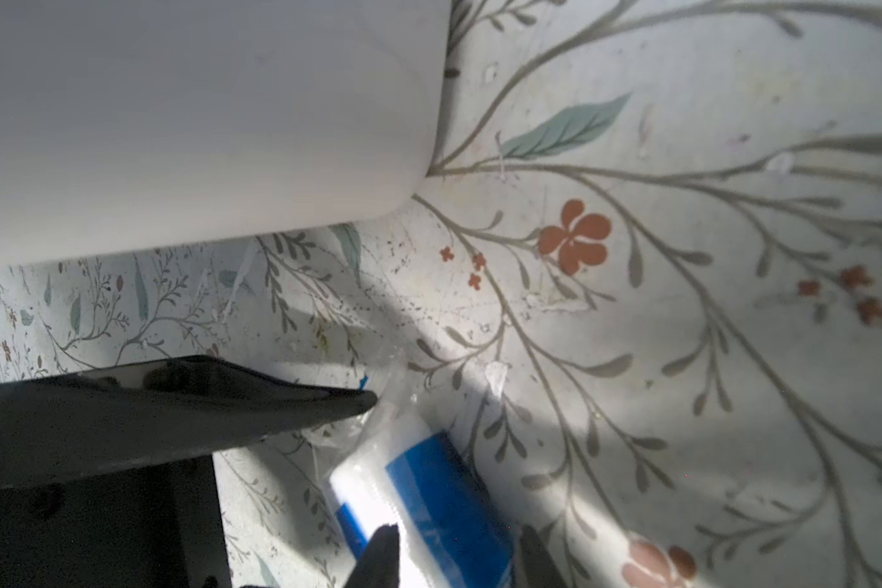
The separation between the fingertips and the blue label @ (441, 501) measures 13mm.
